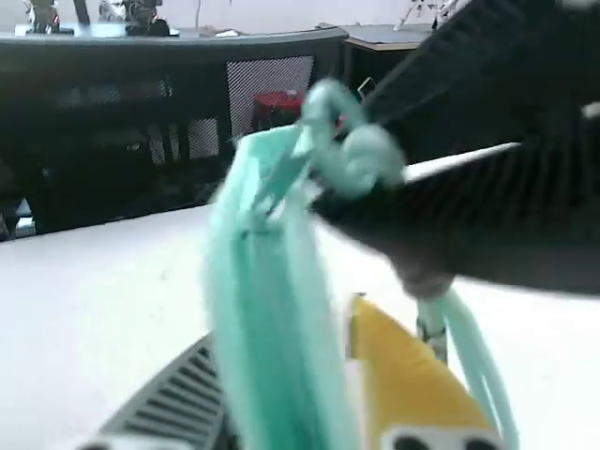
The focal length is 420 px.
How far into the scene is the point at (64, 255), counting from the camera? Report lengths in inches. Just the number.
16.9
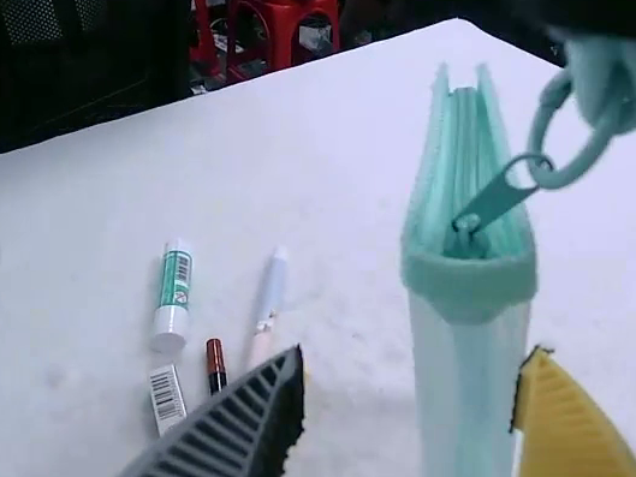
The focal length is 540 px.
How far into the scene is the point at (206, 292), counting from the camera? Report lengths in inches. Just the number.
14.6
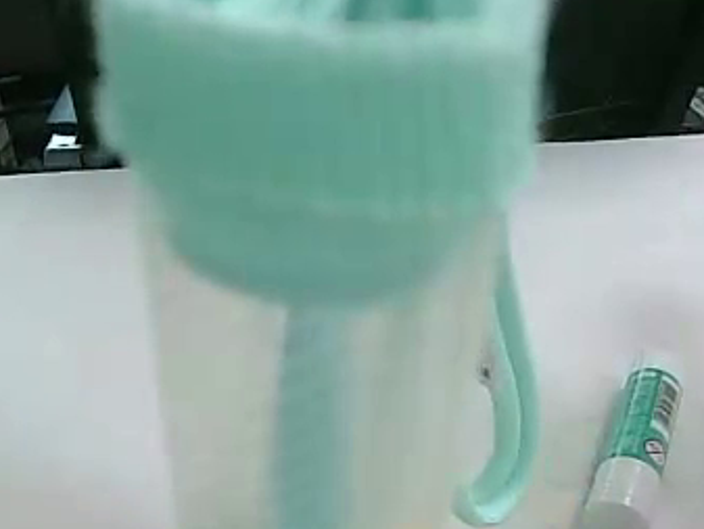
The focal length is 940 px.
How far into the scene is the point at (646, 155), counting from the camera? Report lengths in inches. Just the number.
19.7
